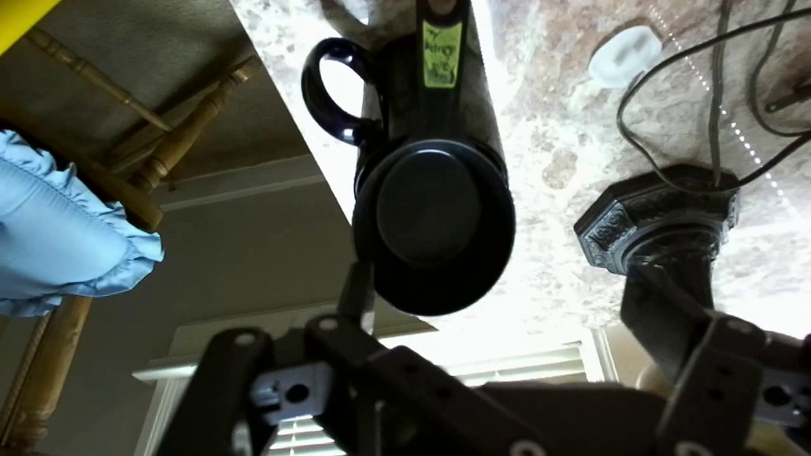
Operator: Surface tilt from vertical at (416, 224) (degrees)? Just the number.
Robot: 45
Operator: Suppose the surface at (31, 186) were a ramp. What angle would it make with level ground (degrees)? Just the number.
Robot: 28
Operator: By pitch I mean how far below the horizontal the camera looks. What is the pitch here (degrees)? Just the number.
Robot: 39
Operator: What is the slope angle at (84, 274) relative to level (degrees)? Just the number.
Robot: 10
